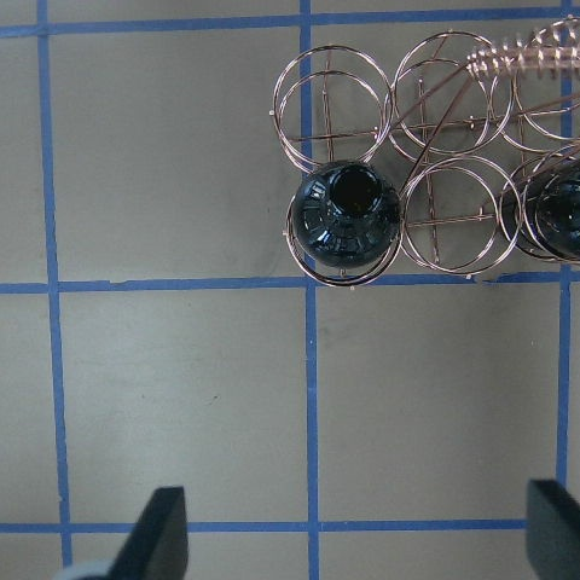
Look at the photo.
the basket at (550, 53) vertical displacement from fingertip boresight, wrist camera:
138 millimetres up
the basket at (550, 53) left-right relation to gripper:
Right
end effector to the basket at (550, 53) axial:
47 millimetres
